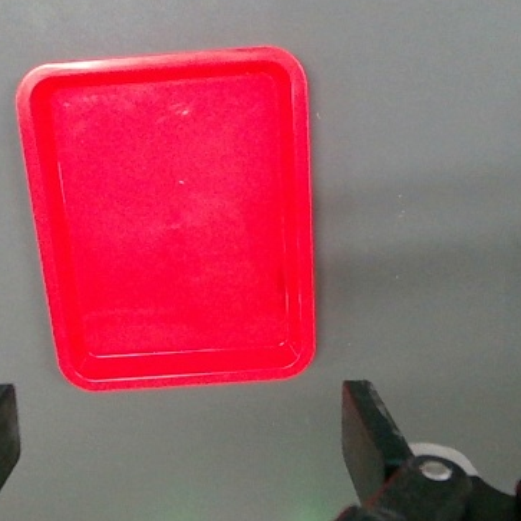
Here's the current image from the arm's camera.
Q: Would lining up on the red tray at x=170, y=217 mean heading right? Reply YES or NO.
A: NO.
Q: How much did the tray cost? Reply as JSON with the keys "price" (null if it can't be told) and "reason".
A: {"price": null, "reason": "The photo doesn't show what the tray cost."}
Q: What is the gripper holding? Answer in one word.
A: Nothing
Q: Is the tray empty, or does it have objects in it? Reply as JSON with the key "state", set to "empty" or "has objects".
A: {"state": "empty"}
